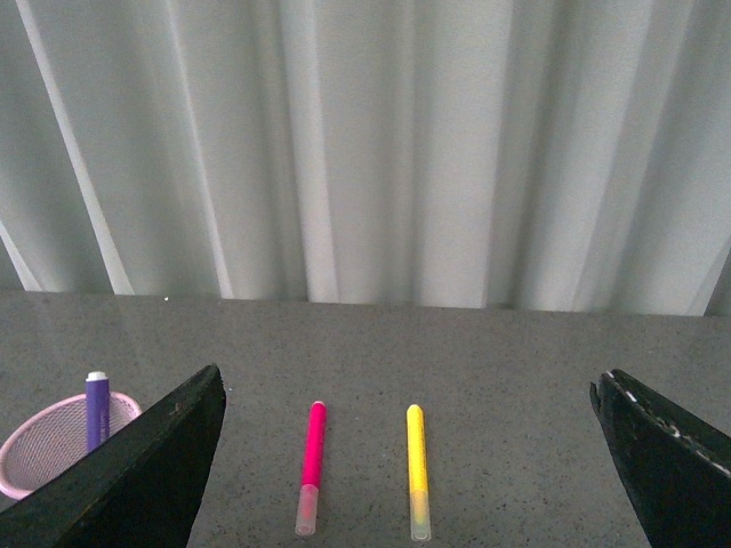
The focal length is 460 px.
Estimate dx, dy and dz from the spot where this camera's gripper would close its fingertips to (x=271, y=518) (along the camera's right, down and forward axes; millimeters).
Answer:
(-86, 176, 273)

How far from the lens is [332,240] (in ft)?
1.98

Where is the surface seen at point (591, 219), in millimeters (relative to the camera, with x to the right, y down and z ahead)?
(277, -73, 555)

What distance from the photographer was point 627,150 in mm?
524

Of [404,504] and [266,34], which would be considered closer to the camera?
[404,504]

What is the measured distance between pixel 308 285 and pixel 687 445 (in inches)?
24.19

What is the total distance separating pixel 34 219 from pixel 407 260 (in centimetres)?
52.9

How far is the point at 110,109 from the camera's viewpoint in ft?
1.78

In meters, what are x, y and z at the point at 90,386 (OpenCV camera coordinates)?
(-0.204, 0.080, 0.335)

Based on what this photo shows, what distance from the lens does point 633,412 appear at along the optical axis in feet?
0.28

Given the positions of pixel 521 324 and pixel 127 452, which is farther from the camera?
pixel 521 324

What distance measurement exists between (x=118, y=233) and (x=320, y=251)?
0.908ft

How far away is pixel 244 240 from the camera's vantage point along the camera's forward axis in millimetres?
630

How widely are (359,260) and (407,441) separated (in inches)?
10.73

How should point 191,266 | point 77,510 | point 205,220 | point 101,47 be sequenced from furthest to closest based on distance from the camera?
point 191,266 → point 205,220 → point 101,47 → point 77,510

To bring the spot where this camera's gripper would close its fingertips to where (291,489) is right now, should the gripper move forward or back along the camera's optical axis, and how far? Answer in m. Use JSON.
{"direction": "forward", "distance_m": 0.297}

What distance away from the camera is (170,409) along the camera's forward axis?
0.08m

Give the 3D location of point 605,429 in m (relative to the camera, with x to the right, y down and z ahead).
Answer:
(0.051, 0.032, 0.096)

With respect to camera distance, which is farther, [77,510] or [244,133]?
[244,133]

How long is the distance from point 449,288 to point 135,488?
1.955 feet

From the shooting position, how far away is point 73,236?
26.26 inches

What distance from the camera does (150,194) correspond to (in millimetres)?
620

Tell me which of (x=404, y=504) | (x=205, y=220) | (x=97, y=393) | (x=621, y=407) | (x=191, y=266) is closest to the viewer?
(x=621, y=407)

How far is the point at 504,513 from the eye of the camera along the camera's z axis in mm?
375

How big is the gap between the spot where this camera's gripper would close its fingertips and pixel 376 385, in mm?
420

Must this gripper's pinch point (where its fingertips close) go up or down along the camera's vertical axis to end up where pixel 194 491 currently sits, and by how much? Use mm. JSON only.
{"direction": "down", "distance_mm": 18}

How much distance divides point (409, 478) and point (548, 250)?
362 mm
